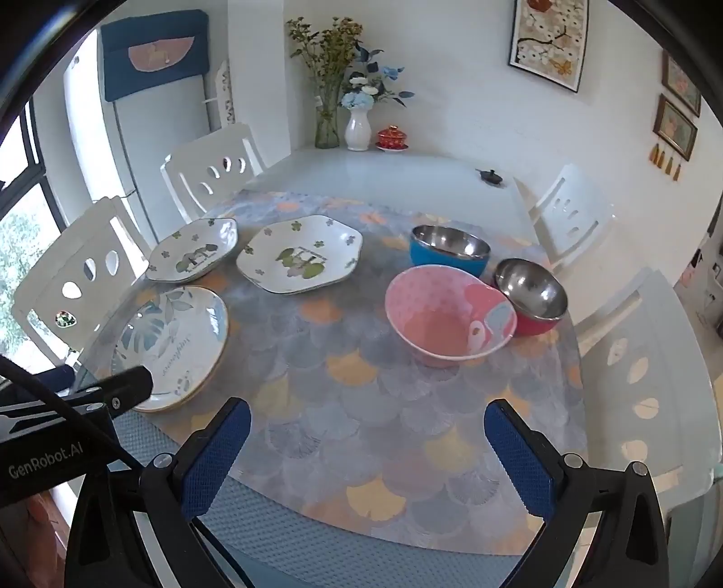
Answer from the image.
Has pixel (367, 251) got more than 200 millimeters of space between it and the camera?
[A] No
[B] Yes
B
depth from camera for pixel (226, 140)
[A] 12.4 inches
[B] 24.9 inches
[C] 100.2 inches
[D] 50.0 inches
B
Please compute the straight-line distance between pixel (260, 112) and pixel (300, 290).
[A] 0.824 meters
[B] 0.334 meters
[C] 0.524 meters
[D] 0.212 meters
A
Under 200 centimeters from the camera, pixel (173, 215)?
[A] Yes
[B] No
A
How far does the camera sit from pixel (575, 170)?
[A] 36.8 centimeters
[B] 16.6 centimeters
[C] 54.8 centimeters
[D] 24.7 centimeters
C
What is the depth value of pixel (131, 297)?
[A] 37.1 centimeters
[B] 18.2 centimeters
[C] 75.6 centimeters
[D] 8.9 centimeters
A
